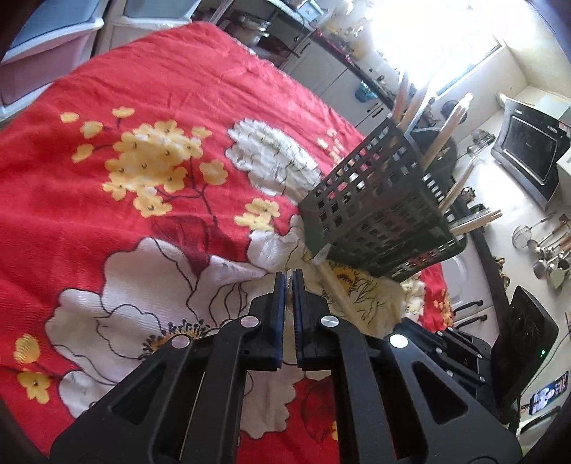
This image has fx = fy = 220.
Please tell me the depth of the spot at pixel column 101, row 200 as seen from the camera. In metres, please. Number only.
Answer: 0.096
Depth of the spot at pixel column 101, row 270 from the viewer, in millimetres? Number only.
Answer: 74
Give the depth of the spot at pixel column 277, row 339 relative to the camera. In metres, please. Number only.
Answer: 0.070
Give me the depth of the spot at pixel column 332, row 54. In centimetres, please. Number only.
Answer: 133.3
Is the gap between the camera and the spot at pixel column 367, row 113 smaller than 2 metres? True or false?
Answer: True
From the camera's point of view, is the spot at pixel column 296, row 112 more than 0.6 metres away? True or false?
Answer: False
